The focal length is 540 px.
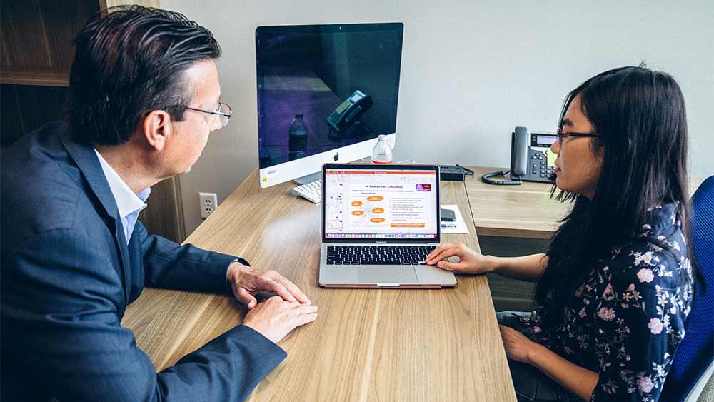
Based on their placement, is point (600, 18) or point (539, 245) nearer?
point (600, 18)

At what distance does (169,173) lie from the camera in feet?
3.58

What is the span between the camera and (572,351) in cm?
121

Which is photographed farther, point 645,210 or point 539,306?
point 539,306

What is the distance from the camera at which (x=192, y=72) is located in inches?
39.5

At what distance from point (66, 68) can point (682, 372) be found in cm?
238

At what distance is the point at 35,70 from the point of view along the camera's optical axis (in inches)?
88.4

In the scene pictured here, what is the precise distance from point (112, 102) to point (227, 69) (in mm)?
1371

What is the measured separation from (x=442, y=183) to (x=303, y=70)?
67cm

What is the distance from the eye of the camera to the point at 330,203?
1446 millimetres

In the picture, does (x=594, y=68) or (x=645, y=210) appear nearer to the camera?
(x=645, y=210)

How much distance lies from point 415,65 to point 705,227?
1.30 meters

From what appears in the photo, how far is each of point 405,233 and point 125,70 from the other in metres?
0.80

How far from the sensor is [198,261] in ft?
4.22

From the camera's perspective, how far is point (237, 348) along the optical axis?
100cm

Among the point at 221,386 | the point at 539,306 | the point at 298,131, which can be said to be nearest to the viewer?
the point at 221,386

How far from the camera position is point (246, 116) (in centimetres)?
232

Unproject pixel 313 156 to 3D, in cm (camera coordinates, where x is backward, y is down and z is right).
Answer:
(-183, -15, -15)

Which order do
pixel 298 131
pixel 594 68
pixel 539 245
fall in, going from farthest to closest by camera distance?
1. pixel 539 245
2. pixel 594 68
3. pixel 298 131

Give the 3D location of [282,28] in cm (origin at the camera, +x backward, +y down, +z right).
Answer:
(-163, -52, -22)

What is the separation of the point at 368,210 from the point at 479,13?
3.51ft

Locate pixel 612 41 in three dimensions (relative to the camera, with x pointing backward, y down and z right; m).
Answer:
(-2.04, -0.60, 0.96)

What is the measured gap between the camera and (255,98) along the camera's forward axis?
2.30 meters
